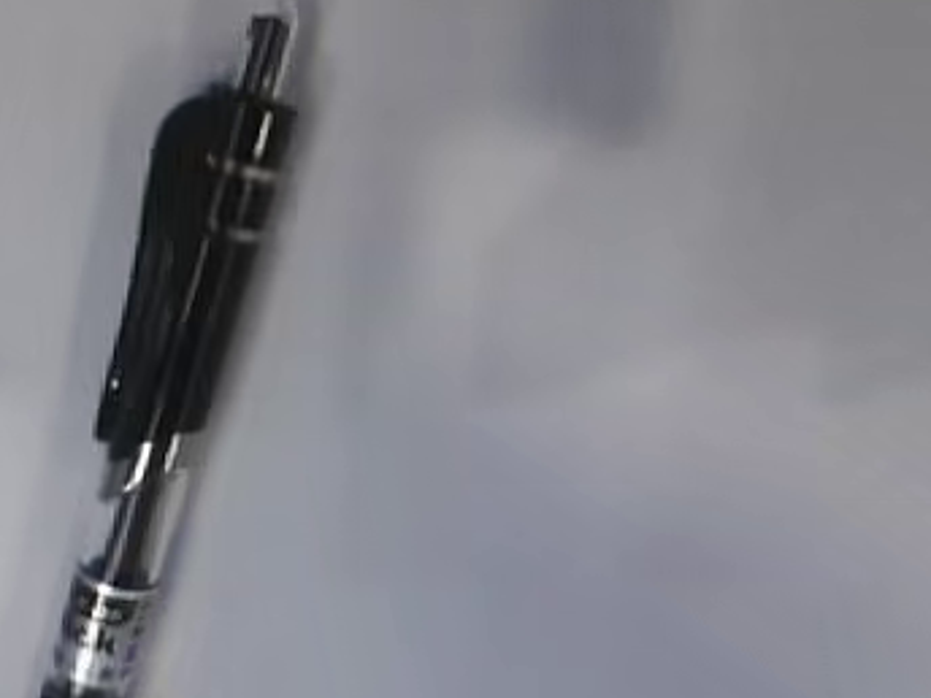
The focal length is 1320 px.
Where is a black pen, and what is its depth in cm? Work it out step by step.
Position in the image: (223, 144)
Endpoints: (115, 354), (214, 382)
Size in pixels = √((214 − 115)² + (382 − 354)²) = 103 px
Real size ≈ 1.3 cm
Depth = focal length × real size / size in pixels = 1320 × 1.3 / 103 = 16.7 cm
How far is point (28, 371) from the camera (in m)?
0.179
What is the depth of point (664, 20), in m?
0.163
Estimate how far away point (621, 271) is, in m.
0.173
